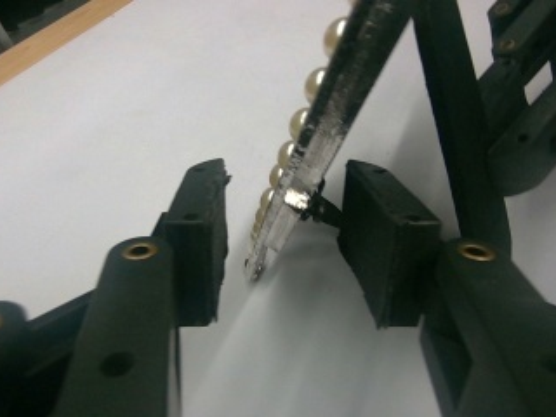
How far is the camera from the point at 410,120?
0.814 ft

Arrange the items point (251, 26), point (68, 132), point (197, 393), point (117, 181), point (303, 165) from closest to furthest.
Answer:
point (303, 165) < point (197, 393) < point (117, 181) < point (68, 132) < point (251, 26)

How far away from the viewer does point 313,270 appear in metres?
0.180

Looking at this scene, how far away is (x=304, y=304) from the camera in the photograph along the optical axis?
16.9cm

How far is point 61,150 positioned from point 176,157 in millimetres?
83

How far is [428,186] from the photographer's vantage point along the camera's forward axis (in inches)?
8.27

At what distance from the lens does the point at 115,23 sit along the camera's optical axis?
387mm

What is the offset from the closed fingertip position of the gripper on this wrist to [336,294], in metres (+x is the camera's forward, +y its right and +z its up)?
(0.064, 0.026, -0.043)

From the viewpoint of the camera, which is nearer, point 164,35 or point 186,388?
point 186,388

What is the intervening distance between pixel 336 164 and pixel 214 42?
193 millimetres

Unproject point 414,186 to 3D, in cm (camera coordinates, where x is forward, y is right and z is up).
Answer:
(21.1, 7.5, 1.2)

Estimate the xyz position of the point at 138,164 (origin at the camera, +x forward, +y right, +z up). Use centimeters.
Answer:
(23.5, -8.9, 2.8)

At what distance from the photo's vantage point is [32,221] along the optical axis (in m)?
0.207

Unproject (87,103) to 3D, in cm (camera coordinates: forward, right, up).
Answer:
(28.6, -14.8, 8.2)

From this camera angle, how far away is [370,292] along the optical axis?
95 mm

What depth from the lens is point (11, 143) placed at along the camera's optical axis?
25.7 centimetres

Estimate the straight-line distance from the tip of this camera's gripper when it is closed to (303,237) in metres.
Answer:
0.088

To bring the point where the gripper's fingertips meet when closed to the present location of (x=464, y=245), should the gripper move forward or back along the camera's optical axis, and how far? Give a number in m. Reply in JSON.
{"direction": "back", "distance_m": 0.028}

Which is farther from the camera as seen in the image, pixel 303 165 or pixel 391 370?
pixel 391 370

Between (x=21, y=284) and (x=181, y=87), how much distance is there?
18.1cm

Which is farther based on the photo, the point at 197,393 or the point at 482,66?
the point at 482,66

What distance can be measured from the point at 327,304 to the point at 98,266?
11.4 centimetres

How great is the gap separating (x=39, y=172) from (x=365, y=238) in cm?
22.5

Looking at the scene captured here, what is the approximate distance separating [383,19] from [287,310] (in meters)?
0.132

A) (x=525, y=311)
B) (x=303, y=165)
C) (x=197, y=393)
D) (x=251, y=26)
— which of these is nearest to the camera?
(x=525, y=311)

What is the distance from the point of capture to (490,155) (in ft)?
0.438

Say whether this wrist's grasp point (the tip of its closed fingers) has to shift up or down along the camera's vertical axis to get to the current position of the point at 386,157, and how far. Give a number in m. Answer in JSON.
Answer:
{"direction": "up", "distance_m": 0.026}
